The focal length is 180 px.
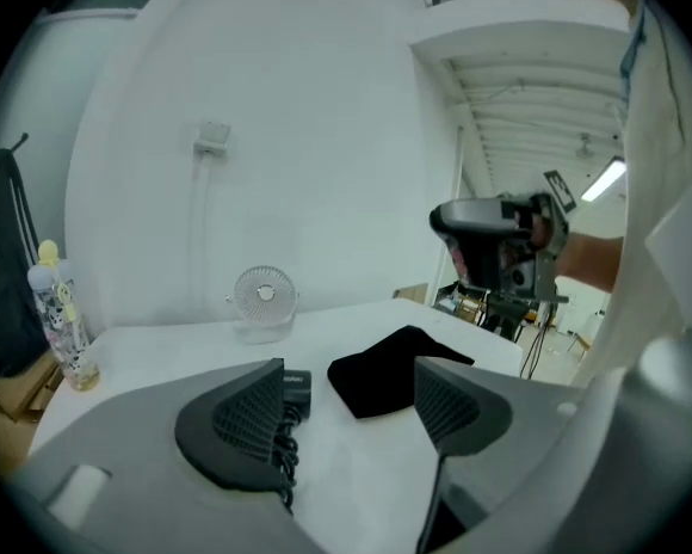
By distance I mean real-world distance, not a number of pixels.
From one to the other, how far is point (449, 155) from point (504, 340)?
169.0 centimetres

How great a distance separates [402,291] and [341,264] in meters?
0.663

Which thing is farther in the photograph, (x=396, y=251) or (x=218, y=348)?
(x=396, y=251)

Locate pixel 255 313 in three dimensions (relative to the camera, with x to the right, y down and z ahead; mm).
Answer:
(-195, 79, 367)

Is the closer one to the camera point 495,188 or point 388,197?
point 388,197

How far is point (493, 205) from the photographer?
0.430ft

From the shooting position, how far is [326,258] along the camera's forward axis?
712mm

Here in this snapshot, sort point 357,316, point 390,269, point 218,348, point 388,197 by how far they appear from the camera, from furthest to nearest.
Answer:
point 390,269
point 388,197
point 357,316
point 218,348

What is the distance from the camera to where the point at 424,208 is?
1208 millimetres

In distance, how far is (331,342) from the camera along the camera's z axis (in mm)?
464

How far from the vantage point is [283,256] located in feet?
1.929

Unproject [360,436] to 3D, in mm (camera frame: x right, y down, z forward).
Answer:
(20, 238, 219)

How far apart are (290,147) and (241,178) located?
0.189 m

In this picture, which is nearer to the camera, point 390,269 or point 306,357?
point 306,357

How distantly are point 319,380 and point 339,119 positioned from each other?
843 millimetres

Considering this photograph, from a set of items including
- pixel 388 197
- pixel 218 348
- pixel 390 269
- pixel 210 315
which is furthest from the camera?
pixel 390 269

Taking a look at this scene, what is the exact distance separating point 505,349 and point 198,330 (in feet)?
3.036

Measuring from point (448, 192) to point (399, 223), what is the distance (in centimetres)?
97.1

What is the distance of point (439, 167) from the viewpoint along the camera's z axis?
1260mm

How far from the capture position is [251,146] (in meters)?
0.417

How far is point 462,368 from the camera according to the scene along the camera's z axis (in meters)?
0.068

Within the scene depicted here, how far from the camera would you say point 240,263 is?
500mm

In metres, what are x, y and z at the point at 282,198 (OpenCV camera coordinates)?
(-0.205, -0.248, 0.532)
